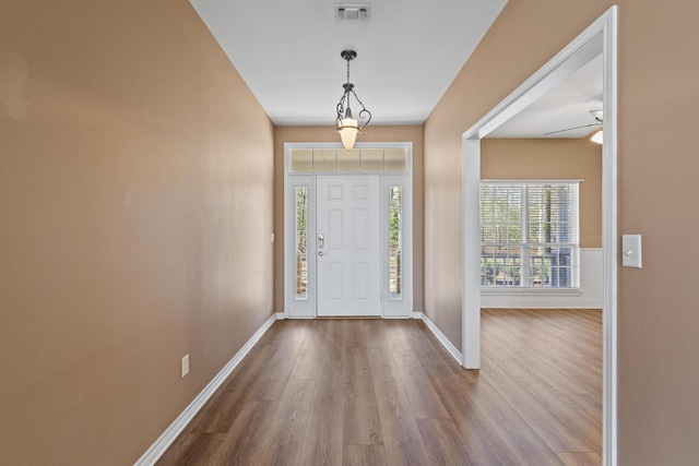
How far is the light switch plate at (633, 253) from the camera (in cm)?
135.1
